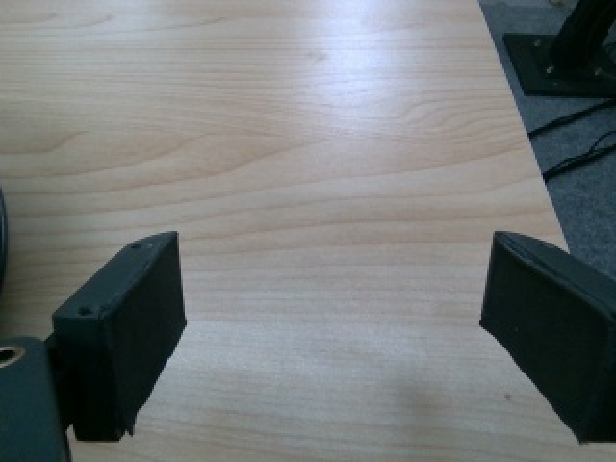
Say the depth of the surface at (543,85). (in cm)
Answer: Estimated at 127.1 cm.
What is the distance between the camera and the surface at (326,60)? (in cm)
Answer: The camera is 21.6 cm from the surface at (326,60).
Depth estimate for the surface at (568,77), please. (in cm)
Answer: It's roughly 129.1 cm from the lens.
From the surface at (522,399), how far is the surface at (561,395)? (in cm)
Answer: They're about 6.0 cm apart.
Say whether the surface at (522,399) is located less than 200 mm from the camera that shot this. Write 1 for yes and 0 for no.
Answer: 1
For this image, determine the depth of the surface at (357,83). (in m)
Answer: About 0.206 m from the camera.
